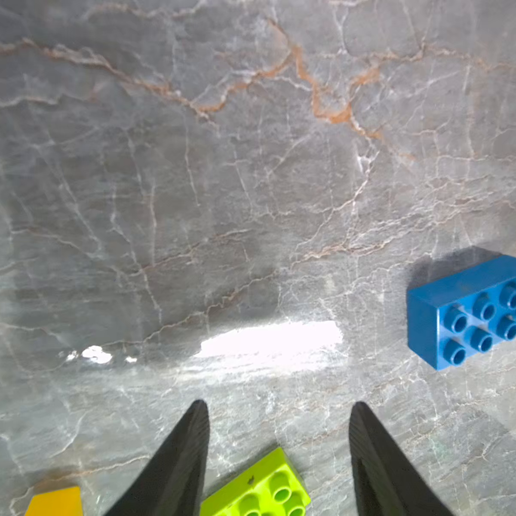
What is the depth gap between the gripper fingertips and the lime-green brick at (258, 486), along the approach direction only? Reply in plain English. The approach-axis offset between the TCP and the lime-green brick at (258, 486) is 0.9 cm.
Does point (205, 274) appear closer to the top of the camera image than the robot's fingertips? Yes.
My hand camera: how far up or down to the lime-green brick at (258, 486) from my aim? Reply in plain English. The tool-frame vertical offset from the gripper line to the lime-green brick at (258, 486) comes out to 5.7 cm down.
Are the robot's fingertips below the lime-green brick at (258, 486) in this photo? No.
